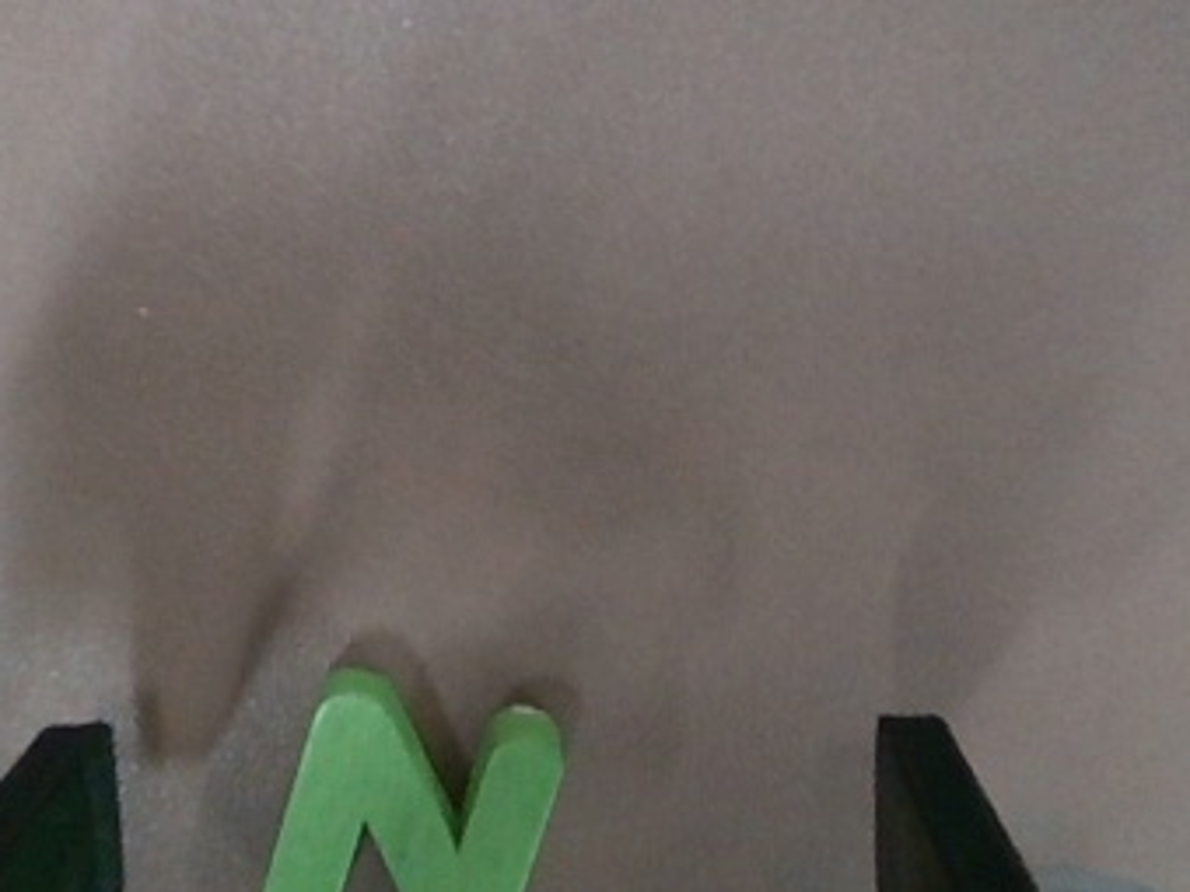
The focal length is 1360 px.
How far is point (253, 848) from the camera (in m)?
0.16
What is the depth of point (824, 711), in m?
0.17
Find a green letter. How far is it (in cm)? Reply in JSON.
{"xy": [362, 774], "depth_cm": 15.5}
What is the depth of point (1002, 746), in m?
0.17
